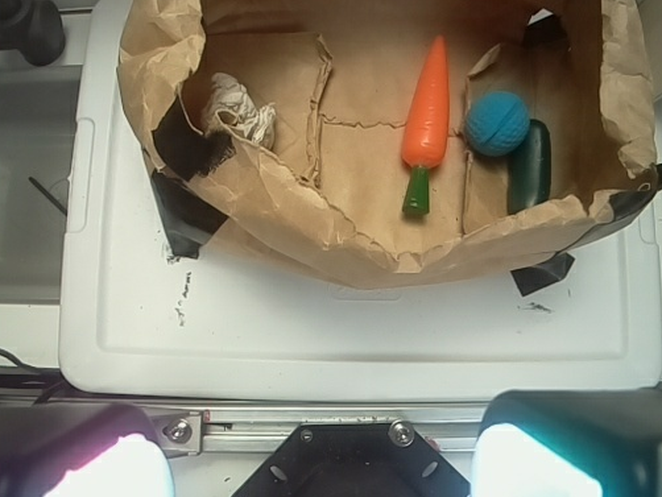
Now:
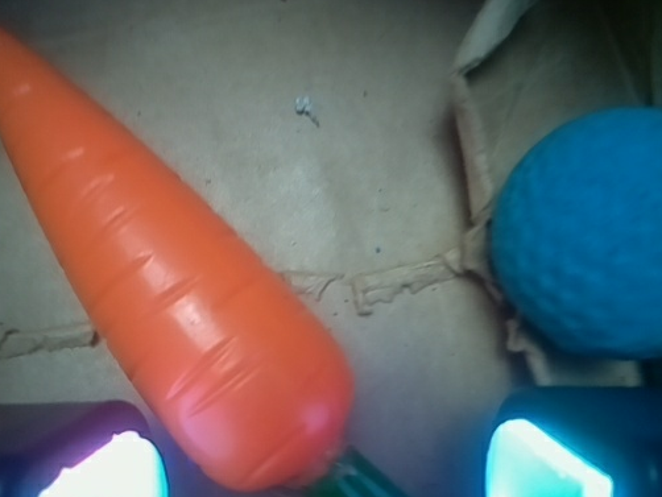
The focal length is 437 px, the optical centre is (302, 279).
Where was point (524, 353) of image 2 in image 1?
[468, 153]
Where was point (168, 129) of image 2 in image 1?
[386, 78]
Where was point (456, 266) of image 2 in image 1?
[457, 132]
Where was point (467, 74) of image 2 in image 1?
[470, 78]
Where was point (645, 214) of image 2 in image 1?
[492, 111]
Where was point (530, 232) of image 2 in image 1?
[472, 116]
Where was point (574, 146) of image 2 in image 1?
[486, 97]
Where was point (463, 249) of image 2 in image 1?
[460, 126]
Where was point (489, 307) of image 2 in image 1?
[464, 143]
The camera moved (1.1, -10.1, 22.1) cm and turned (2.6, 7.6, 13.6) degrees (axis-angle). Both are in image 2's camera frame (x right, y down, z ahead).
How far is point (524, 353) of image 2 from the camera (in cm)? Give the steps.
Same point in image 1: (468, 153)
Lens distortion: small
With the camera's turn undone = (468, 153) rotated by (-2.6, -7.6, -13.6) degrees = (373, 151)
Shift in y = 151 - 353 = -202 px
Pixels from centre = 151 - 279 = -128 px
Depth = (focal length · move down - pixels from centre · move ahead) / shift = (437 · (-10.1) - (-128) · 22.1) / (-202) = (-4413.7 - (-2828.8)) / (-202) = -1584.9 / (-202) = 7.8 cm
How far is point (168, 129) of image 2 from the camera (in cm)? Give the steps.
Same point in image 1: (386, 78)
Lens distortion: small
With the camera's turn undone = (386, 78) rotated by (-2.6, -7.6, -13.6) degrees = (281, 96)
Shift in x = 281 - 168 = 113 px
Pixels from centre = 281 - 302 = -21 px
Depth = (focal length · move right - pixels from centre · move ahead) / shift = (437 · 1.1 - (-21) · 22.1) / 113 = (480.7 - (-464.1)) / 113 = 944.8 / 113 = 8.4 cm
